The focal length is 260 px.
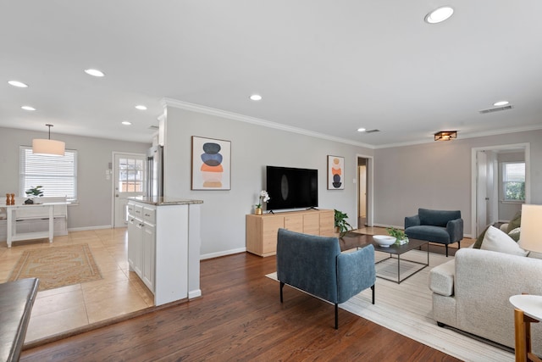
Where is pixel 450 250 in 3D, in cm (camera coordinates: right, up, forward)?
(328, -126, 472)

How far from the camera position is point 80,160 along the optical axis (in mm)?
6535

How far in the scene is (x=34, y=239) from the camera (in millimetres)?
5293

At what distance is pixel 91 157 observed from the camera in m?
6.67

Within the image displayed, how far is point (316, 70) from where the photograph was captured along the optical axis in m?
2.77

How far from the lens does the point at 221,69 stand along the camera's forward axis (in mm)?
2760

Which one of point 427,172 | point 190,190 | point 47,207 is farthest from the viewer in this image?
point 427,172

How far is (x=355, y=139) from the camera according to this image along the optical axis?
679 centimetres

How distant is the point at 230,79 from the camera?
3.00 metres

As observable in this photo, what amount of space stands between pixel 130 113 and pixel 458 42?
4612 millimetres

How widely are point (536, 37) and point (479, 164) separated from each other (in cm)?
477

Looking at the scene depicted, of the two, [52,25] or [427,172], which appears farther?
[427,172]

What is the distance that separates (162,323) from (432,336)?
2.26 meters

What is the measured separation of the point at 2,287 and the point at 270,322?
188 cm

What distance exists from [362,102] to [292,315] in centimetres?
300

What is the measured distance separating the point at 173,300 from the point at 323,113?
3.48 meters

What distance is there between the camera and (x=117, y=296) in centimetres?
275

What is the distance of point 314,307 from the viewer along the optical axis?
2.60m

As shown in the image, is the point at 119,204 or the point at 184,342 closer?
the point at 184,342

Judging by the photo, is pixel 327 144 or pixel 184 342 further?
pixel 327 144

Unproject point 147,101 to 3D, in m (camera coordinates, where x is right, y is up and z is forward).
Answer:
(-1.80, 1.17, 3.80)

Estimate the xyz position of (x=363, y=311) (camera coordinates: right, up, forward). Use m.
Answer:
(0.89, -1.25, 2.49)

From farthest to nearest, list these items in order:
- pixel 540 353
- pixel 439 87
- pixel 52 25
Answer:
pixel 439 87
pixel 52 25
pixel 540 353
